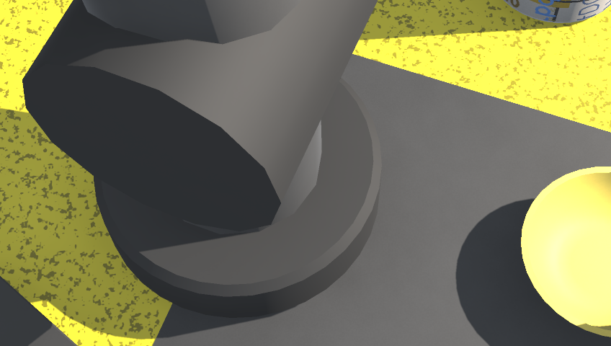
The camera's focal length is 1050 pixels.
Prompt: Work out how much farther the spot at pixel <362, 82> lies from the camera than the spot at pixel <243, 207> does. Answer in a sentence.
Response: Behind the spot at pixel <243, 207>, at a greater camera distance, sits the spot at pixel <362, 82>, by 6.3 in.

Prompt: The spot at pixel <264, 9> or the spot at pixel <498, 80>, which one's closer? Answer in a sentence.
Response: Between the spot at pixel <498, 80> and the spot at pixel <264, 9>, the one that comes first in depth is the spot at pixel <264, 9>.

Prompt: What's the range from the camera to the spot at pixel <501, 102>? Answer in a sentence.
Response: The distance from the camera to the spot at pixel <501, 102> is 21.2 in.

Prompt: Please tell me the depth of the spot at pixel <128, 262> as seen from the camera. Answer in a sentence.
Response: Measured from the camera, the spot at pixel <128, 262> is 19.0 in away.

Prompt: Distance from the spot at pixel <243, 207> to the spot at pixel <29, 16>? Answer in a sentence.
Response: The straight-line distance between the spot at pixel <29, 16> and the spot at pixel <243, 207> is 9.7 in.

Prompt: How far does the spot at pixel <29, 16> lie from the point of view of this shot? Answer in a sentence.
Response: The camera is separated from the spot at pixel <29, 16> by 22.5 in.

Prompt: How distant is the spot at pixel <128, 262> from the spot at pixel <362, 82>? Answer in a sentence.
Response: The 3D distance between the spot at pixel <362, 82> and the spot at pixel <128, 262> comes to 6.1 in.

